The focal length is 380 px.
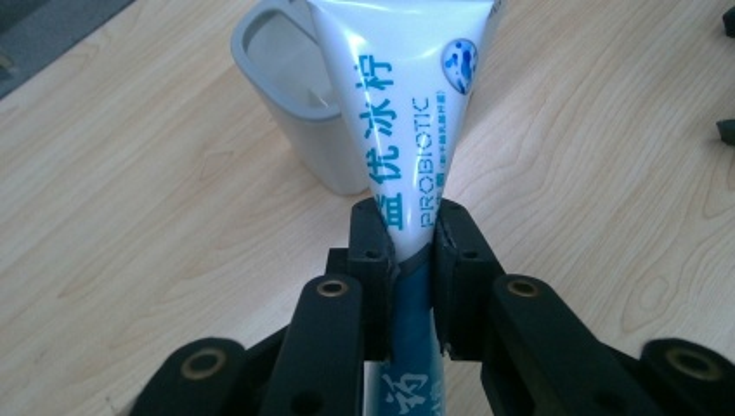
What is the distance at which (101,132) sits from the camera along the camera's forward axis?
300 mm

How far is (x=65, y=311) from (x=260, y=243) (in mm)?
144

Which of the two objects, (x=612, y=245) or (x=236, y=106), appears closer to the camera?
(x=612, y=245)

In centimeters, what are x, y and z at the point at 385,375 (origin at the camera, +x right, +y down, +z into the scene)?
(0.4, 4.0, 9.0)

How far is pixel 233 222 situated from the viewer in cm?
27.0

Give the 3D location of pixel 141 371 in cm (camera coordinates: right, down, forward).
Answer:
(-14.8, 10.7, 24.4)

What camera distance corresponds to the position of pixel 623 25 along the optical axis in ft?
0.97

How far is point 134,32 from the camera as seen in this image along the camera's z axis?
12.97 inches

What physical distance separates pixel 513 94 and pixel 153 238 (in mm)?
288

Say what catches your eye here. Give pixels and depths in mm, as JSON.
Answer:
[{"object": "bin", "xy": [297, 104], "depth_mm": 165}]

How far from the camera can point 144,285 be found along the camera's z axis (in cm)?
26.1

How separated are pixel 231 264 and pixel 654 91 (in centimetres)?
33.4

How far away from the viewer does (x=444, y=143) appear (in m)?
0.09

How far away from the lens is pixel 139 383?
0.24 meters

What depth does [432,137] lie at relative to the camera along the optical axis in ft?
0.28

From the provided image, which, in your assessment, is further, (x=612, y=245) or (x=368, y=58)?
(x=612, y=245)

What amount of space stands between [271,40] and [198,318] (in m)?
0.18

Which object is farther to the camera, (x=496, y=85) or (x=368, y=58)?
(x=496, y=85)
